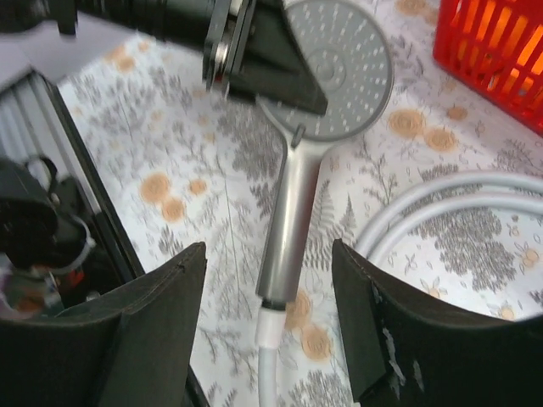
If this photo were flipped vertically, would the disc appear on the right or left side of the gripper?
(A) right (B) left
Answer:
(A) right
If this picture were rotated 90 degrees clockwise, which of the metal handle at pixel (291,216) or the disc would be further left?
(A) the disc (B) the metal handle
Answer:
(B) the metal handle
